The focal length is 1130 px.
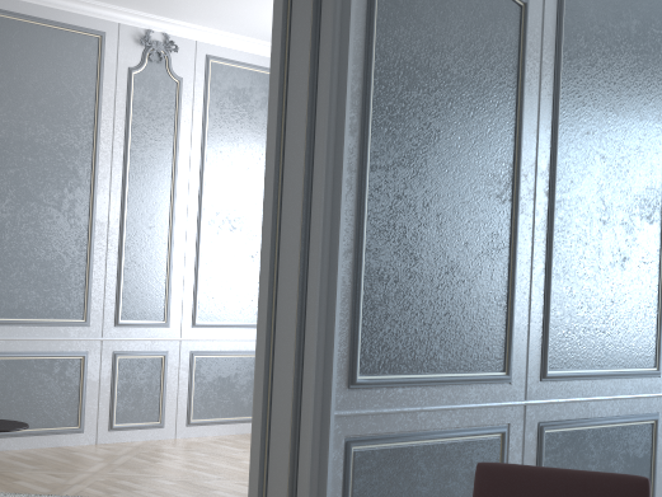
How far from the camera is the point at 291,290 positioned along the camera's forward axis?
366 centimetres

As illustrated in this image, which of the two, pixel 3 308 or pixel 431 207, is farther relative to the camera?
pixel 3 308

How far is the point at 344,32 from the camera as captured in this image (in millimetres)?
3606

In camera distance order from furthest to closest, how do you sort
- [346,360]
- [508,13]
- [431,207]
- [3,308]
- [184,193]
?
[184,193], [3,308], [508,13], [431,207], [346,360]

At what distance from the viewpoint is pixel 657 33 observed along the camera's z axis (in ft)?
15.8

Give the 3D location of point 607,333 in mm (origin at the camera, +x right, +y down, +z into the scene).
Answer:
(1140, 350, 4581)

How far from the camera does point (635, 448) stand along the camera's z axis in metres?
4.73

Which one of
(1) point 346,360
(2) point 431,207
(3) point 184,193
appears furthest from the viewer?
(3) point 184,193

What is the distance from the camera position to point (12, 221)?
6.77 metres

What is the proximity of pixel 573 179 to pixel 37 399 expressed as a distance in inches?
152

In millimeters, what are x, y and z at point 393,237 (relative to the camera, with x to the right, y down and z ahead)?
(208, -38, 3750)

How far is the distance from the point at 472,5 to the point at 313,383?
4.84 ft

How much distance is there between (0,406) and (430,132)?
3893 mm

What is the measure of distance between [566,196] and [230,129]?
384cm

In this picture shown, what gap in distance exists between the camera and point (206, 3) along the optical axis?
692 cm

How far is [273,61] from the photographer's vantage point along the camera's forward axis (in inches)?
150

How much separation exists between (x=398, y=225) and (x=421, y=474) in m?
0.86

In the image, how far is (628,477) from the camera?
280 cm

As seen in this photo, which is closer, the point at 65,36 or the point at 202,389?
the point at 65,36

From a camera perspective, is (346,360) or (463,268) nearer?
(346,360)

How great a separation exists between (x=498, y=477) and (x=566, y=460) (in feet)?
5.27

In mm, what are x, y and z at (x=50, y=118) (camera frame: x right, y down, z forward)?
(-1694, -783, 6925)

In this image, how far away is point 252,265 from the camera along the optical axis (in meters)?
7.95
